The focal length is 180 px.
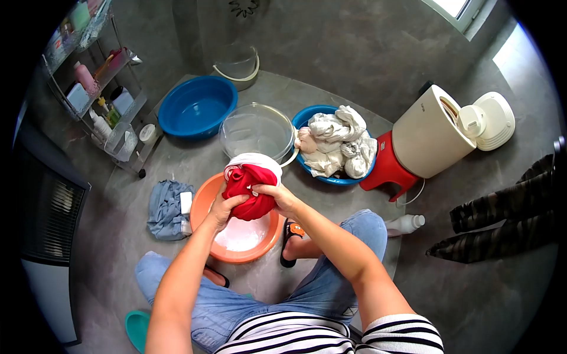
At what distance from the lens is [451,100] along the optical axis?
0.521 meters

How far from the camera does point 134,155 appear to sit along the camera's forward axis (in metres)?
0.708

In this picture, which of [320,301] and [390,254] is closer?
[320,301]

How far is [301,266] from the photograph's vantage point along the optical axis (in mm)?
791

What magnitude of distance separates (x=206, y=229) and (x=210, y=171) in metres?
0.561

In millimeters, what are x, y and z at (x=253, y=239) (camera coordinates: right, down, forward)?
(-156, 241, 753)

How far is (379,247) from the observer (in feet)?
1.256

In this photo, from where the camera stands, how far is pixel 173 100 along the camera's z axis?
803 millimetres

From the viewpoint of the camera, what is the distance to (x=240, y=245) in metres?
0.744

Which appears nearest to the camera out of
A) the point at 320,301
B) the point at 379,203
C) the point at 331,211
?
the point at 320,301

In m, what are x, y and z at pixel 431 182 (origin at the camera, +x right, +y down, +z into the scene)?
(0.800, -0.004, 0.797)

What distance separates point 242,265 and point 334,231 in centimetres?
56.1

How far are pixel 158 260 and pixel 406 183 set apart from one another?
1.033 metres

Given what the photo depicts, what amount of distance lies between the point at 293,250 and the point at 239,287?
311 mm

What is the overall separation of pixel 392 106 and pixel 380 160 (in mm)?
580

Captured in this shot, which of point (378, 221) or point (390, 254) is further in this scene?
point (390, 254)

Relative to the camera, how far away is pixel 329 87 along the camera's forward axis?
1175mm

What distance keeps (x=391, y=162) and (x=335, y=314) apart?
714 millimetres

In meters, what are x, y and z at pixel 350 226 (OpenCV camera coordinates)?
(0.154, 0.108, 0.435)

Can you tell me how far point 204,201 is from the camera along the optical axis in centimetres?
67.3

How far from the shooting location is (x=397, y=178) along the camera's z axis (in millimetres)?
795

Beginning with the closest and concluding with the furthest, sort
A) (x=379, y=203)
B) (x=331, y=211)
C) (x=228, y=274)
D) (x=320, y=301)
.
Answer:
(x=320, y=301) → (x=228, y=274) → (x=331, y=211) → (x=379, y=203)

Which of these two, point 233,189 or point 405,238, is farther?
point 405,238
